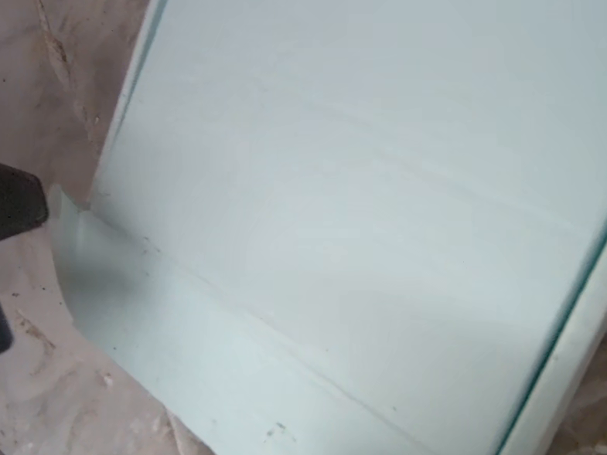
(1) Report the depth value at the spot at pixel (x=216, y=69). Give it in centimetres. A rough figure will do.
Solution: 16 centimetres.
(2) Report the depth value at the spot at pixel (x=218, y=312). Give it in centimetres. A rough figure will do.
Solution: 14 centimetres.
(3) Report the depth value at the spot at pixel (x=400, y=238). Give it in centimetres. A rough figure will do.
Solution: 11 centimetres.
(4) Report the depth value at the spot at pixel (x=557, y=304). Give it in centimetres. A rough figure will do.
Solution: 9 centimetres.
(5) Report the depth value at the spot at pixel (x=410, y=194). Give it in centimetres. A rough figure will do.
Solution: 11 centimetres.
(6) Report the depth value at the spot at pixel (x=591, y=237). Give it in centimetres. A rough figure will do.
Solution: 9 centimetres.
